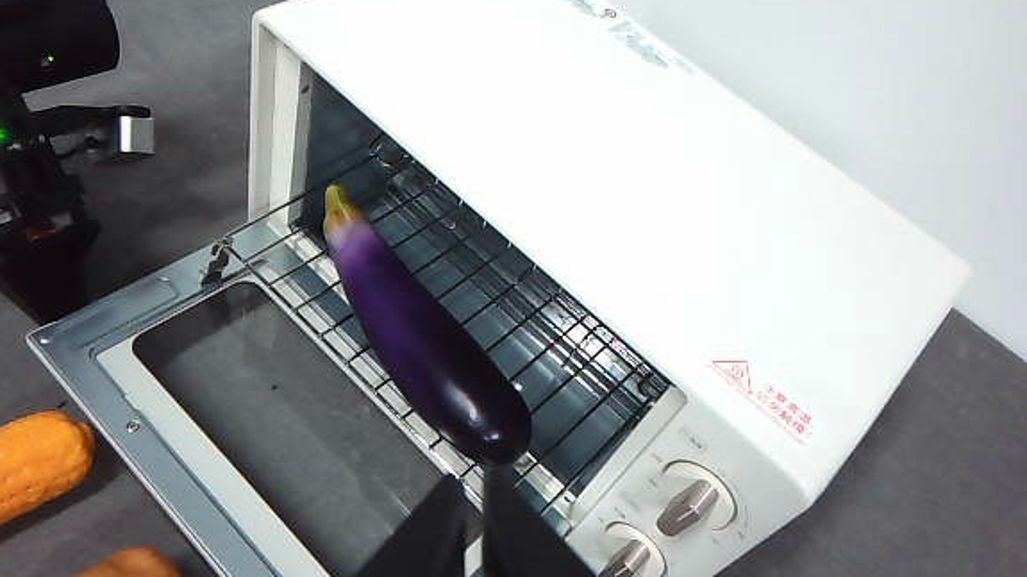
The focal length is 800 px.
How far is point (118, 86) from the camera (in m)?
0.65
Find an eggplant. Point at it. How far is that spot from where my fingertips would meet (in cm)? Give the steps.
Where the fingertips would meet: at (476, 496), depth ≈ 12.3 cm
Eggplant: at (438, 367), depth ≈ 40.9 cm
Ahead = object depth - fingertip depth = 40.9 - 12.3 = 28.6 cm
Right of the fingertips ≈ -1.7 cm
Down from the fingertips ≈ 0.3 cm
Straight-line distance = sqrt(ahead^2 + right^2 + down^2) = sqrt(28.6^2 + (-1.7)^2 + 0.3^2) = 28.7 cm
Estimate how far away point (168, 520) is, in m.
0.46
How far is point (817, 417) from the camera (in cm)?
35.0
